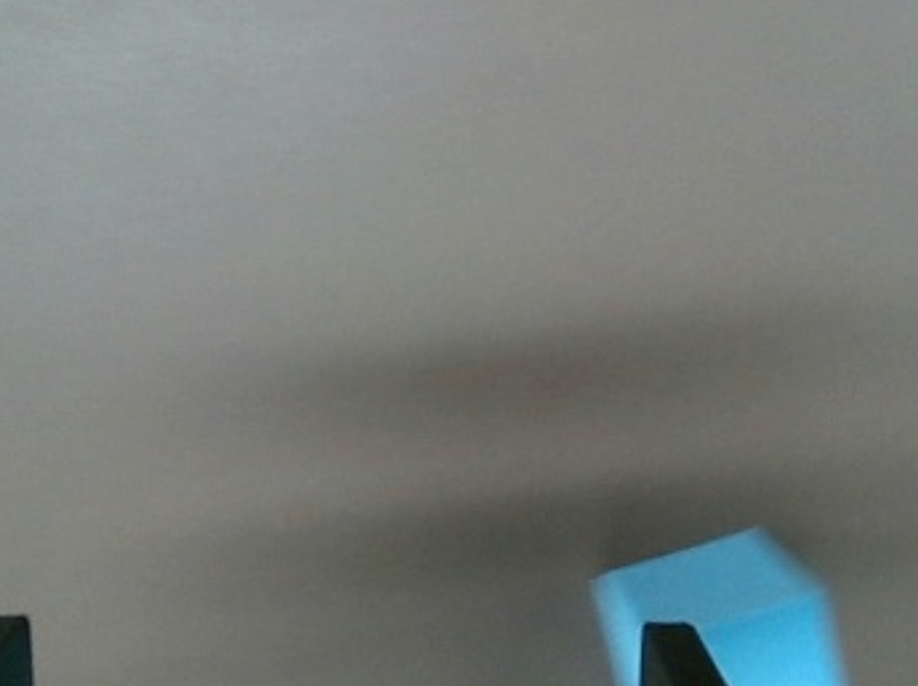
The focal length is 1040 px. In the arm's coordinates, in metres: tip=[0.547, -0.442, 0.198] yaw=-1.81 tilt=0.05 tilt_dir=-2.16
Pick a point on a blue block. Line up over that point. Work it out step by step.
Blue block: at (743, 591)
Spot straight below the gripper: (350, 370)
Offset right in the picture: about 0.129 m
Offset up in the picture: about -0.072 m
Picture right, in the arm's axes = (cos(yaw), sin(yaw)) = (cos(-1.81), sin(-1.81)) = (-0.237, -0.972)
Picture up, in the arm's axes = (-sin(yaw), cos(yaw)) = (0.972, -0.237)
Move = offset right * picture right + offset up * picture up = 0.129 * (-0.237, -0.972) + (-0.072) * (0.972, -0.237) = (-0.101, -0.108) m
Target = tip + move = (0.547, -0.442) + (-0.101, -0.108) = (0.446, -0.550) m
Length of the move = sqrt((-0.101)^2 + (-0.108)^2) = 0.148 m
Lined up before moving (within 0.02 m)? 0.148 >= 0.02, so no
